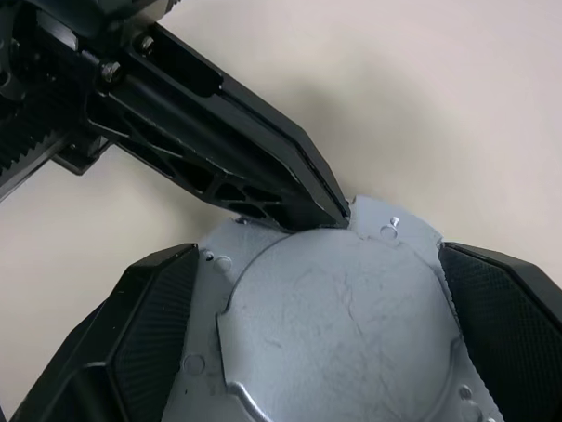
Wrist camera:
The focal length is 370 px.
Prompt: In the actual world, the metal lid at (333, 336) is how far from the point at (124, 286)?
Response: 1.9 inches

Prompt: Compared to the point at (140, 339), how much farther from the lens is the metal lid at (333, 336)?
Response: 0.9 inches

Prompt: distance camera the point at (153, 272)
Response: 2.9 inches

Prompt: Report the depth value at the point at (18, 28).
Response: 3.0 inches

Prompt: Compute the norm of the vector from the point at (94, 42) to the point at (153, 272).
Response: 1.9 inches

Prompt: Distance of the point at (476, 386) from the lens?
Response: 3.3 inches

